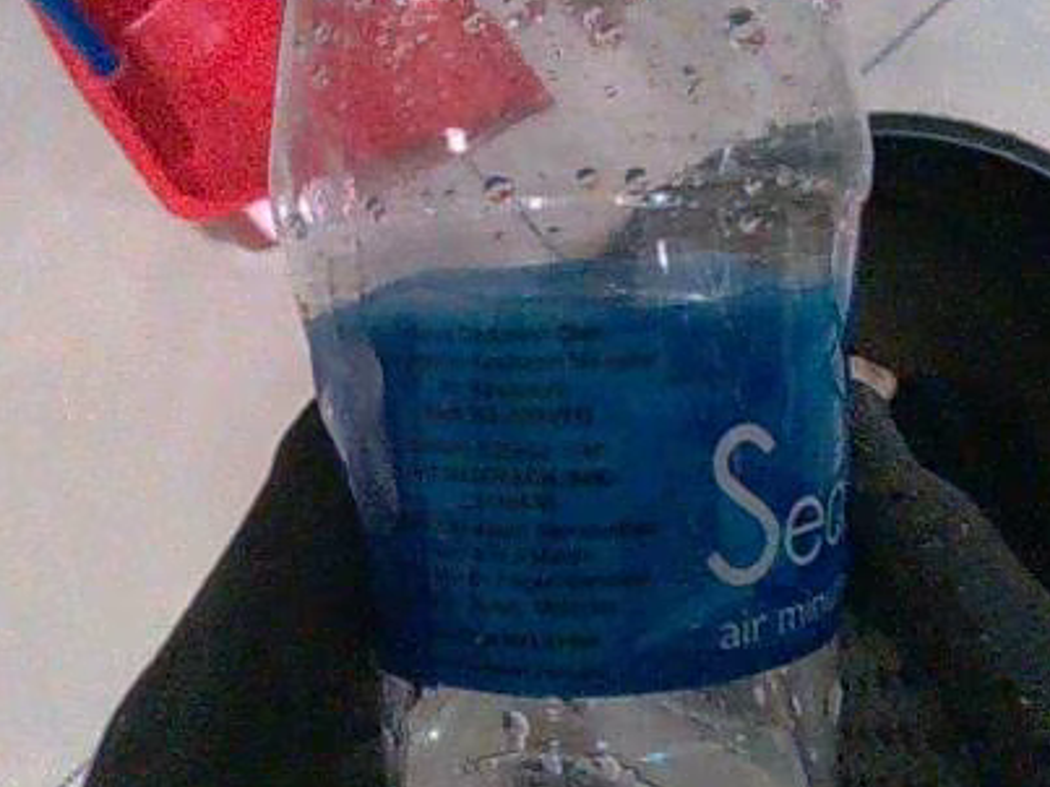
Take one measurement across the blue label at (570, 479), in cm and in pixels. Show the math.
Real span ≈ 3.4 cm
Endpoints: (359, 496), (845, 459)
Span in pixels = √((845 − 359)² + (496 − 459)²) = 487 px
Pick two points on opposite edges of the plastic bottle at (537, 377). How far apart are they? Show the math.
Real span ≈ 3.7 cm
Endpoints: (319, 377), (845, 377)
Span in pixels = 845 − 319 = 526 px
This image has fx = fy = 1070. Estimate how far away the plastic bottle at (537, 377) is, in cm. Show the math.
Distance from the camera = focal length × real span / span in pixels = 1070 × 3.7 / 526 = 7.5 cm
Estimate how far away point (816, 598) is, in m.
0.073
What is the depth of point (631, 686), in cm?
7.0
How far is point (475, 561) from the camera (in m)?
0.070
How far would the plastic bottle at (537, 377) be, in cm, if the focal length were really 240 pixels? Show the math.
Distance from the camera = focal length × real span / span in pixels = 240 × 3.7 / 526 = 1.7 cm
